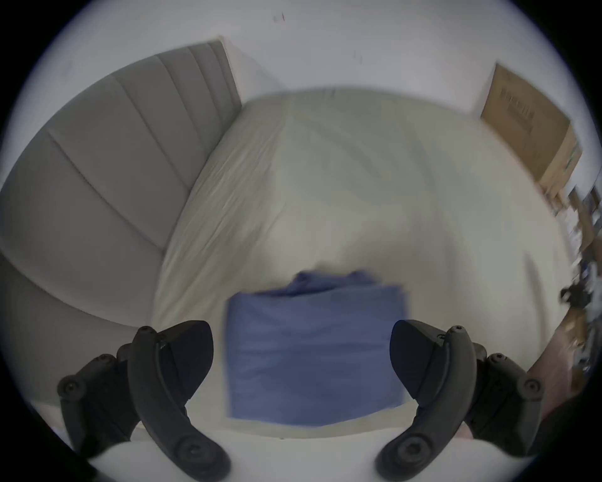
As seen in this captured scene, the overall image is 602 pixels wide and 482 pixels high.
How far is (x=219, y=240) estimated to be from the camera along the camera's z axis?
309 mm

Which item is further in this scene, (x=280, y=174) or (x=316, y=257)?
(x=280, y=174)

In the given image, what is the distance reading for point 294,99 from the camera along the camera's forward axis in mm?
705

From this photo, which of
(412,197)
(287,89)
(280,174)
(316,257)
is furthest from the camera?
(287,89)

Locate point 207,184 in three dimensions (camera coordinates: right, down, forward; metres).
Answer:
(-0.246, -0.152, 0.412)

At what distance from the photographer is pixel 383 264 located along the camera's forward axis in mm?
262

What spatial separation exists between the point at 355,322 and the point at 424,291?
5.03 inches

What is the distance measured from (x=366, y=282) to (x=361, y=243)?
0.226 feet

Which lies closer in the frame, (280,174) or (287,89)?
(280,174)

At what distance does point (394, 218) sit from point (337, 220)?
0.112 m

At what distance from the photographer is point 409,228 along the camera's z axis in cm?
29.2

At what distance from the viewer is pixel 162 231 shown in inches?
11.40

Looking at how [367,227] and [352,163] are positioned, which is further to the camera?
[352,163]

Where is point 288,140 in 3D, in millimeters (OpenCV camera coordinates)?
(-40, -313, 492)

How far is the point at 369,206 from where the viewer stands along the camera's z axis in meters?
0.325

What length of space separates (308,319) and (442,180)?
1.582 ft

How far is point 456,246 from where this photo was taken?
0.868 feet

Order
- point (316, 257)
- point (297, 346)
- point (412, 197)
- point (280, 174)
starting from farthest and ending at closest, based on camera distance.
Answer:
point (280, 174) → point (412, 197) → point (316, 257) → point (297, 346)

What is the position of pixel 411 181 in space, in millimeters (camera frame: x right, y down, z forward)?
(264, -145, 360)

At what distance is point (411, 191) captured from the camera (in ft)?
1.123

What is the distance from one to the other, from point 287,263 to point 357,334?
5.82 inches

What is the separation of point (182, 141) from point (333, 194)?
1.221 ft

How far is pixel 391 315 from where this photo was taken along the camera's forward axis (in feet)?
0.707
